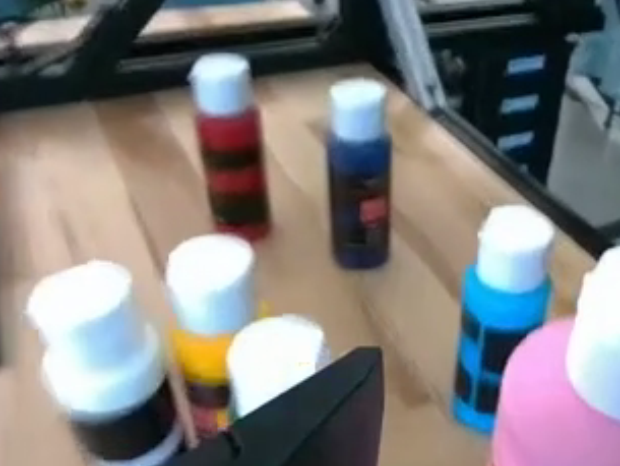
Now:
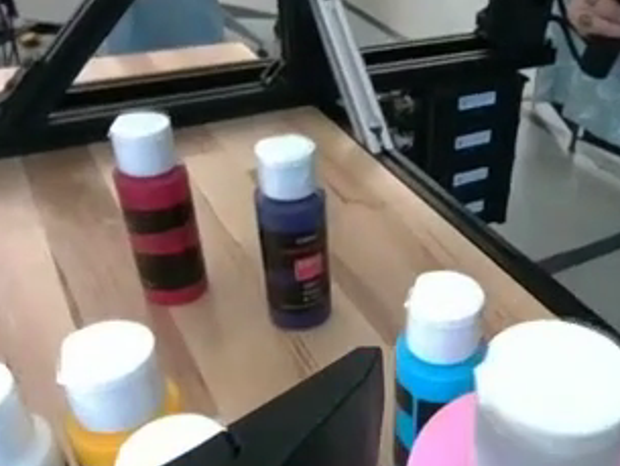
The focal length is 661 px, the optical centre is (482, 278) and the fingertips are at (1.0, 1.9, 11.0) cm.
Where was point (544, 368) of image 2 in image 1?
out of view
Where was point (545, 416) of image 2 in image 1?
out of view
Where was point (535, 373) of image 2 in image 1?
out of view
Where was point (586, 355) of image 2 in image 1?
out of view
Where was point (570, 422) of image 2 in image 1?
out of view
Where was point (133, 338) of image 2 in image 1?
[234, 250]
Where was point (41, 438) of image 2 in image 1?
[149, 339]
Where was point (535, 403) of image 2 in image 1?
out of view
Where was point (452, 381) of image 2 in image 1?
[521, 312]
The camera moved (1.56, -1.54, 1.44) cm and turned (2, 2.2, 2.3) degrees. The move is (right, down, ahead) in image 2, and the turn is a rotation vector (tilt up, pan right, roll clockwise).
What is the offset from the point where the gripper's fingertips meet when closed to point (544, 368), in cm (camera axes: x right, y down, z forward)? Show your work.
Match in image 1: out of view, so can't triangulate
Depth ≈ 11.2 cm
Right of the camera = (x - centre x) · depth / focal length = (544 - 482) · 11.2 / 661 = 1.1 cm
Down from the camera = (y - centre y) · depth / focal length = (368 - 278) · 11.2 / 661 = 1.5 cm
From the fingertips = (right, down, depth) - fingertips = (1.1, 1.5, 11.2) - (1.0, 1.9, 11.0) = (0.1, -0.4, 0.2) cm
Would closing now pinch that exact spot? yes
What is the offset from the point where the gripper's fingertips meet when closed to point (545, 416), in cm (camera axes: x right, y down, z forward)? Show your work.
Match in image 1: out of view, so can't triangulate
Depth ≈ 10.3 cm
Right of the camera = (x - centre x) · depth / focal length = (545 - 482) · 10.3 / 661 = 1.0 cm
Down from the camera = (y - centre y) · depth / focal length = (416 - 278) · 10.3 / 661 = 2.2 cm
From the fingertips = (right, down, depth) - fingertips = (1.0, 2.2, 10.3) - (1.0, 1.9, 11.0) = (0.0, 0.3, -0.7) cm
Would closing now pinch that exact spot? yes
